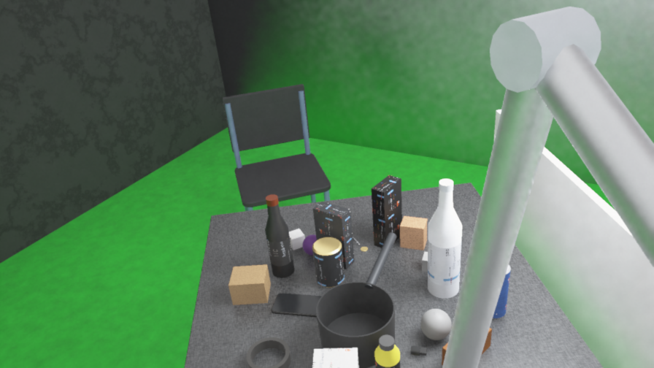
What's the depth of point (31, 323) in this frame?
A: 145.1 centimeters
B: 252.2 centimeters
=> B
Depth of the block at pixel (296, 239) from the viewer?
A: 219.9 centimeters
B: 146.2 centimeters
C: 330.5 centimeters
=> B
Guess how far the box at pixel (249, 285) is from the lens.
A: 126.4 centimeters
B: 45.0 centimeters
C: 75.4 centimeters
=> A
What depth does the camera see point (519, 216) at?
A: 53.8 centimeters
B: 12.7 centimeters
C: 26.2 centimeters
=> A
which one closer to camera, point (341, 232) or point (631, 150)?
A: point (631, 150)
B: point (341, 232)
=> A
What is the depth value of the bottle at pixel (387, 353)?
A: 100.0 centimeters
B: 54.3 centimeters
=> A
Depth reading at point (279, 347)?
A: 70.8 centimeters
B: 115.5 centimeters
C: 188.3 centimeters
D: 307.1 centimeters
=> B
